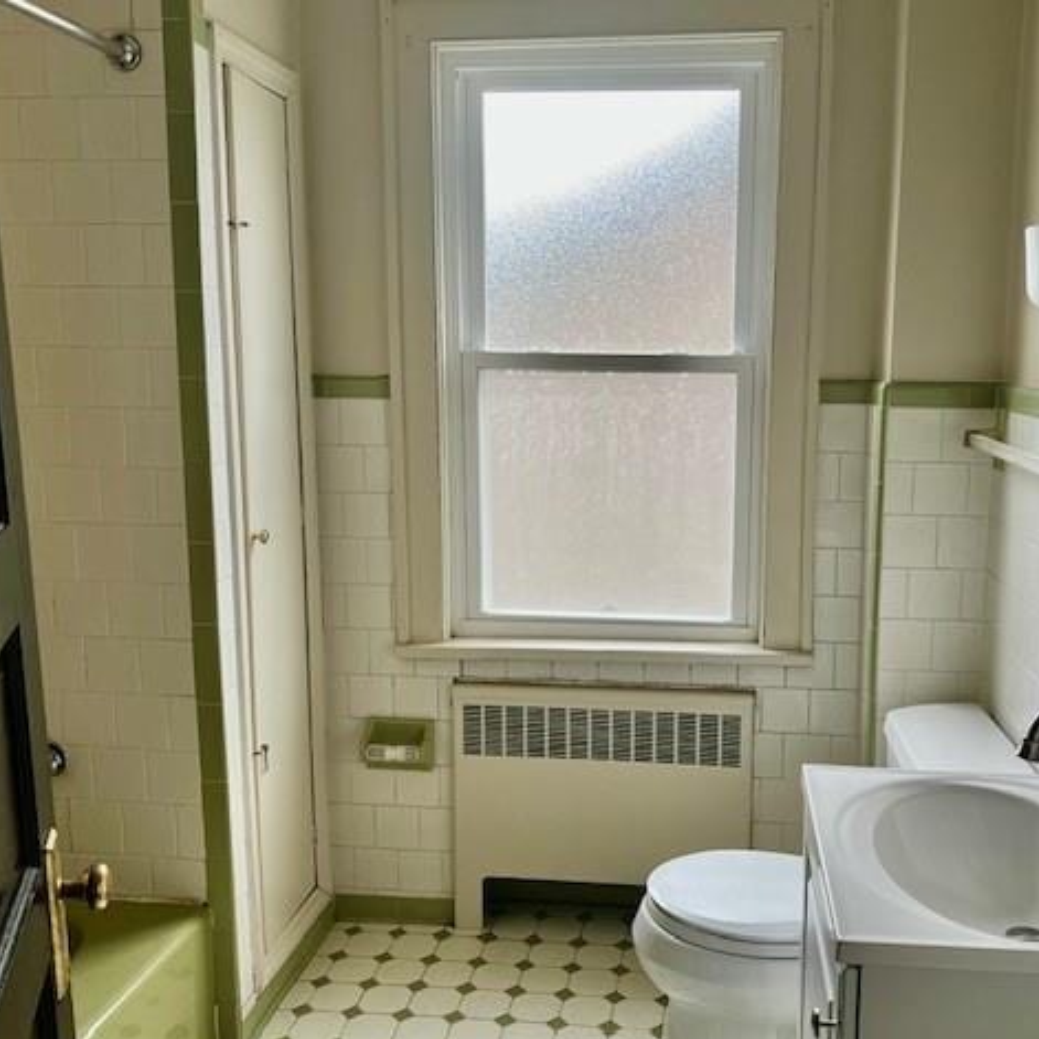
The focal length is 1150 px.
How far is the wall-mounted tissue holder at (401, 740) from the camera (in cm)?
288.1
